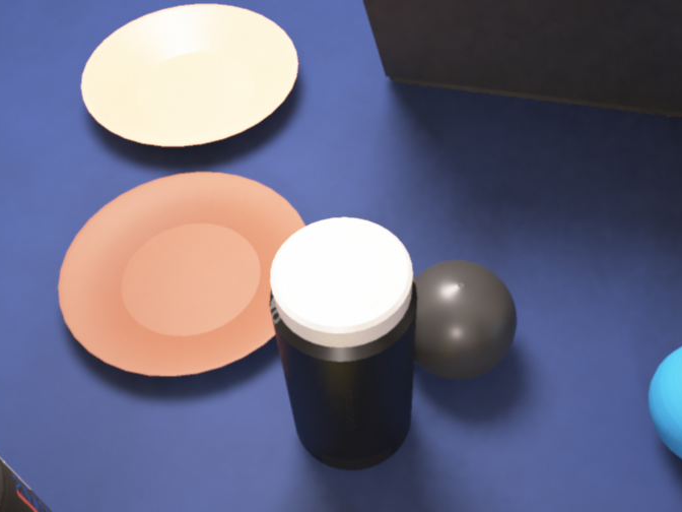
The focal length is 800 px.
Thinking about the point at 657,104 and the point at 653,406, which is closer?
the point at 653,406

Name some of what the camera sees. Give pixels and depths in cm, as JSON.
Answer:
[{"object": "jar", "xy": [346, 339], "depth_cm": 32.3}, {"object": "plate", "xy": [189, 74], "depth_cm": 62.6}, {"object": "laptop", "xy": [623, 55], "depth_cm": 48.8}]

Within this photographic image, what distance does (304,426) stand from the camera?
0.403 meters

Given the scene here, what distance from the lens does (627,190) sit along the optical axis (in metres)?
0.540

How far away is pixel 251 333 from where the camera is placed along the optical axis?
470 millimetres

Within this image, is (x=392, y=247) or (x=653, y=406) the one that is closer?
(x=392, y=247)

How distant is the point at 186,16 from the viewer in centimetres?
64.6

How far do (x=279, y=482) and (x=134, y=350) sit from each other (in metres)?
0.115

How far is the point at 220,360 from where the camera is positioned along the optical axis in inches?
17.99

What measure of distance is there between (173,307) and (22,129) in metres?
0.211

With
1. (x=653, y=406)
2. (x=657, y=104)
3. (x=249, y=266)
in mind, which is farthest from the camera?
(x=657, y=104)

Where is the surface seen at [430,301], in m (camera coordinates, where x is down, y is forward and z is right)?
(0.024, 0.420, 0.047)

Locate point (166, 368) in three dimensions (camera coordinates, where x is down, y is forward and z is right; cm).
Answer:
(6.3, 45.6, -9.8)

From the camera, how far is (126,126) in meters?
0.576

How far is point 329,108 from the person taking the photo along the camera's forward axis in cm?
60.3

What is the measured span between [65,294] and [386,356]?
0.239 meters

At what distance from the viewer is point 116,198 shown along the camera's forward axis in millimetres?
534

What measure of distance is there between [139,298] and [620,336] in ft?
0.965
